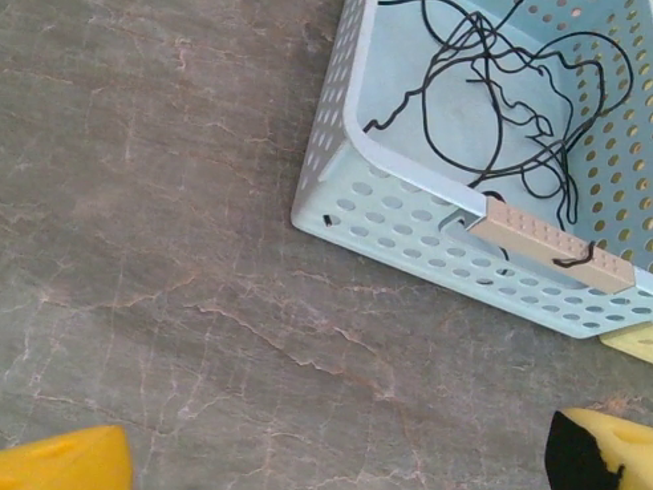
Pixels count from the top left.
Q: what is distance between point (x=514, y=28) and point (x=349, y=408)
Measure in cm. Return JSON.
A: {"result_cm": 35.0}
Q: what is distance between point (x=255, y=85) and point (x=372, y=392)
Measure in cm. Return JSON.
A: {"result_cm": 17.5}
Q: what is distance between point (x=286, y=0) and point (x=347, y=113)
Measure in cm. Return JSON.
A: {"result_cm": 18.2}
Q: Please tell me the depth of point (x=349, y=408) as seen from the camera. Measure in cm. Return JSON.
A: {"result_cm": 23.4}
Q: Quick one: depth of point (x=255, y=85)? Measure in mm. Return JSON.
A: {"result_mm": 291}
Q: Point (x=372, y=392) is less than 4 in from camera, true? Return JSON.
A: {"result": false}
